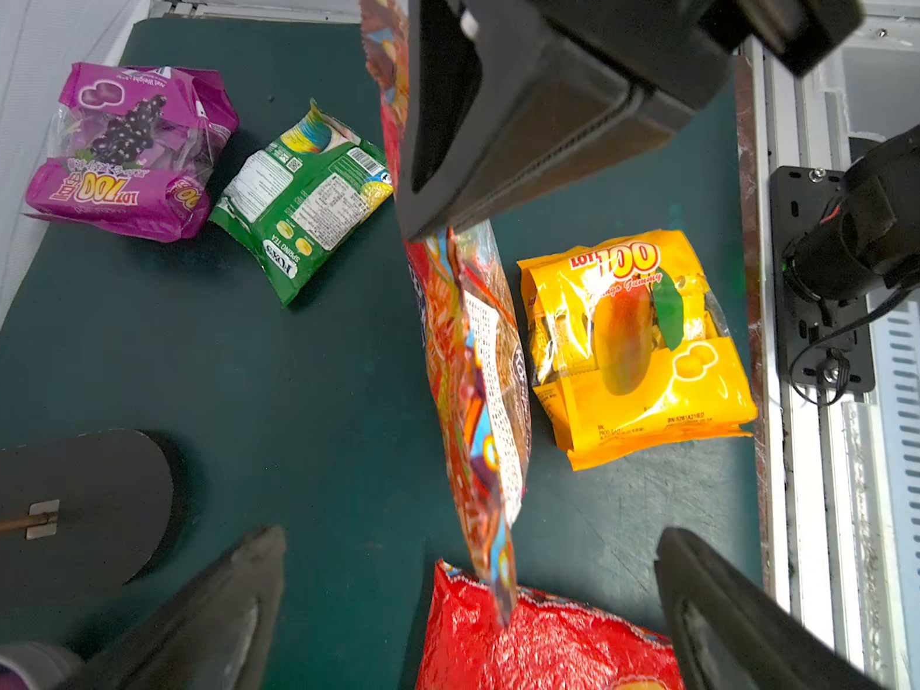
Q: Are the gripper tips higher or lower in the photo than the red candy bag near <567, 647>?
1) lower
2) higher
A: 2
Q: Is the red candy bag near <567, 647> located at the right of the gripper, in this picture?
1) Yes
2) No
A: 1
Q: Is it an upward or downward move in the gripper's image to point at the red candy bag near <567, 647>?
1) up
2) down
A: 2
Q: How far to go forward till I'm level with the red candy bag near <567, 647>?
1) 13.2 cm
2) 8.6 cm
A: 2
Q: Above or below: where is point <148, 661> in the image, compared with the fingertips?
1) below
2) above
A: 1
